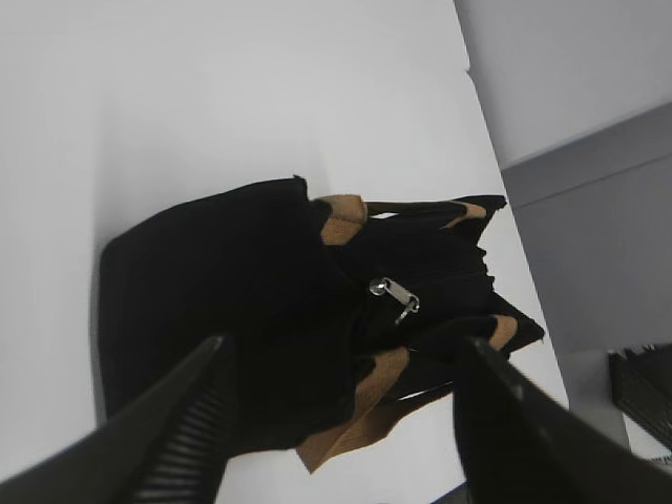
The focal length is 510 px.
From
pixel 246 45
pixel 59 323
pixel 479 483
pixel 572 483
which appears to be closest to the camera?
pixel 572 483

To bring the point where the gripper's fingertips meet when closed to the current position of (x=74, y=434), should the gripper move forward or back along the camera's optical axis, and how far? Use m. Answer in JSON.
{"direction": "forward", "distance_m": 0.115}

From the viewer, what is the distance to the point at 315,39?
428 mm

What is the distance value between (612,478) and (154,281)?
0.218m

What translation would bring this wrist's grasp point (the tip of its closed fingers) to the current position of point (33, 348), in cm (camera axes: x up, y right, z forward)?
(-1.7, -13.8, 11.1)

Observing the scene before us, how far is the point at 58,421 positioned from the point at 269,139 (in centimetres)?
21.5

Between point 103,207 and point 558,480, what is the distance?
254 millimetres

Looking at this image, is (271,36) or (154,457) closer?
(154,457)

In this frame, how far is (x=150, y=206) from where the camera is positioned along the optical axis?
0.289 metres

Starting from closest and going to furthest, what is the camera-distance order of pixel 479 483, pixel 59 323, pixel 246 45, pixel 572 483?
pixel 572 483, pixel 479 483, pixel 59 323, pixel 246 45

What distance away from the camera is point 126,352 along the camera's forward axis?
0.243 metres

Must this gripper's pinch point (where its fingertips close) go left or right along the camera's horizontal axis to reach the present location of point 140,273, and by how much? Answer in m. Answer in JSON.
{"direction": "left", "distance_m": 0.098}

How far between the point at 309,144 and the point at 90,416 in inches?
9.25

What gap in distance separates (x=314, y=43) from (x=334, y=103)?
0.051 m

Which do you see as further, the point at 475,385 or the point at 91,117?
the point at 91,117

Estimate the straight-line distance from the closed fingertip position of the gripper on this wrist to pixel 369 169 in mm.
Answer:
334

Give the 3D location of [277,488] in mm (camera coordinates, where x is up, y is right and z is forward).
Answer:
(-151, -37, 312)

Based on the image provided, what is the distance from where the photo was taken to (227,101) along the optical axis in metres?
0.343

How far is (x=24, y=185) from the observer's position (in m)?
0.242

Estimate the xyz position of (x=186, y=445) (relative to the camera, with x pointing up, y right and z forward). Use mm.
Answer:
(-35, -26, 87)

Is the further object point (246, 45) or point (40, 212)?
point (246, 45)

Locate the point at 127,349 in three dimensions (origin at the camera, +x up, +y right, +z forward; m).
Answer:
(-0.052, -0.099, 0.243)

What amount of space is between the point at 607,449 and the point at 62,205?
0.826 feet

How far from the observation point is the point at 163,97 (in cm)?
30.7

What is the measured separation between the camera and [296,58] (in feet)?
1.330

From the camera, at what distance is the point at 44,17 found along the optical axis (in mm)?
270

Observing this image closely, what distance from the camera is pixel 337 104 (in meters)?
0.430
